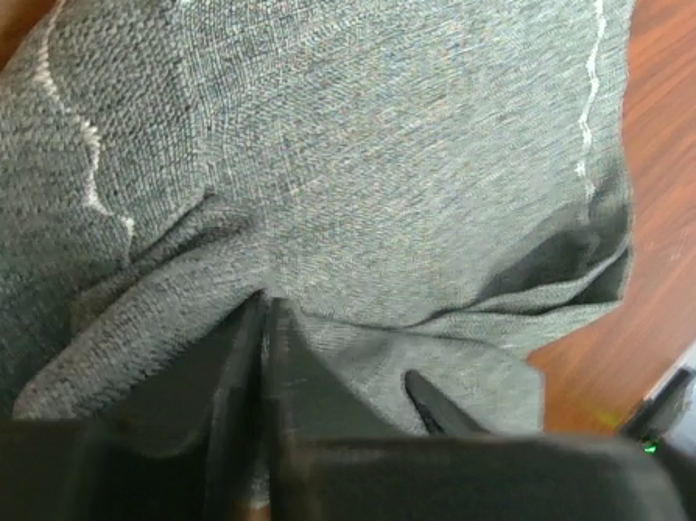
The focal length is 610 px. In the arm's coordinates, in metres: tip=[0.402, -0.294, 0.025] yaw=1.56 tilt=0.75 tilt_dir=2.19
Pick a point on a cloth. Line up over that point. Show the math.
Cloth: pixel (324, 80)
Going straight down, the gripper lands at: (247, 292)
Offset right in the image ≈ 0.023 m
Offset up in the image ≈ 0.050 m
Image right, in the arm's axes = (cos(yaw), sin(yaw)) = (cos(1.56), sin(1.56)) = (0.011, 1.000)
Image up, in the arm's axes = (-sin(yaw), cos(yaw)) = (-1.000, 0.011)
Move = offset right × image right + offset up × image up = 0.023 × (0.011, 1.000) + 0.050 × (-1.000, 0.011) = (-0.050, 0.024) m
Goal = tip + move = (0.402, -0.294) + (-0.050, 0.024) = (0.352, -0.270) m
Length of the move = √((-0.050)² + 0.024²) = 0.055 m
Already lined up (within 0.02 m)? 0.055 ≥ 0.02, so no
